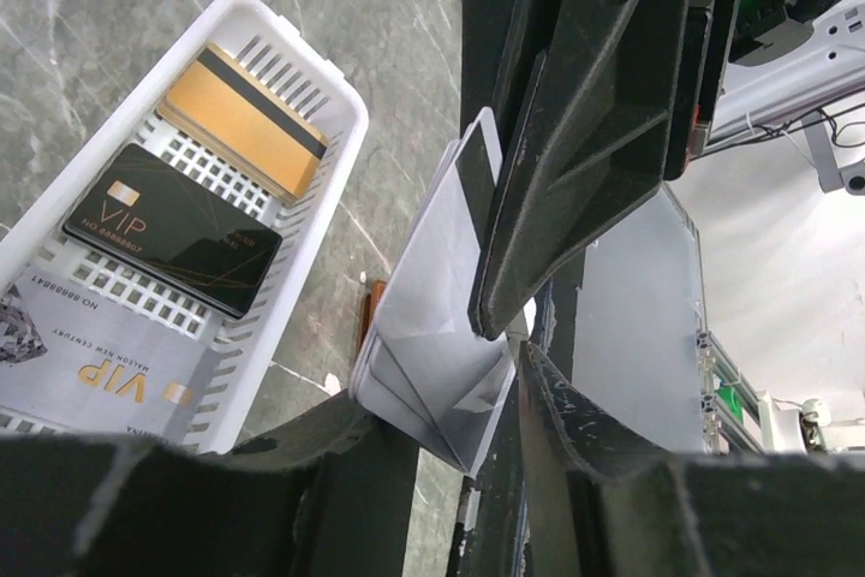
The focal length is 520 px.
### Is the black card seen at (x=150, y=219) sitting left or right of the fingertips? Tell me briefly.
Easy: left.

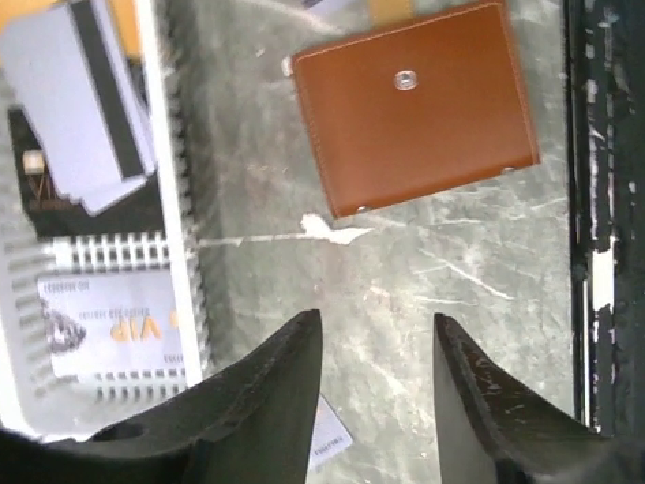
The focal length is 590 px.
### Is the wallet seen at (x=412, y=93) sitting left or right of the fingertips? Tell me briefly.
Easy: right.

